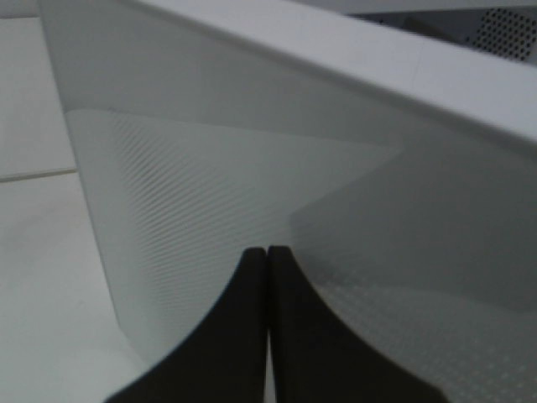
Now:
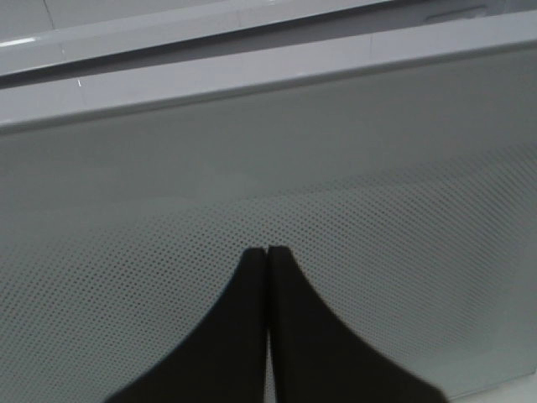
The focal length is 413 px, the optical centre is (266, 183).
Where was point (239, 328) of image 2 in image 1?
on the gripper
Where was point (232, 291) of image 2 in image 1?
on the gripper
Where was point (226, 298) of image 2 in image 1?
on the gripper
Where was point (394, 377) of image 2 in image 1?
on the gripper
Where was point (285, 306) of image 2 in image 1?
on the gripper
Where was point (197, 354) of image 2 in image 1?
on the gripper
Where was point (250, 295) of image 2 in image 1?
on the gripper
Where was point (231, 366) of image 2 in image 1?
on the gripper
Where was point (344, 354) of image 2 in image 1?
on the gripper
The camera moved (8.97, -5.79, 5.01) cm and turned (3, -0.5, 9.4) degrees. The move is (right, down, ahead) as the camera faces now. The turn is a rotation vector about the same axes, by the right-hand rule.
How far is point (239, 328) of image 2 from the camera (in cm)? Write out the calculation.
In image 1: it moves with the camera, so can't triangulate
Estimated depth ~ 7.8 cm
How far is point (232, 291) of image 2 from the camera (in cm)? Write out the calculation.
In image 1: it moves with the camera, so can't triangulate
Estimated depth ~ 9.2 cm
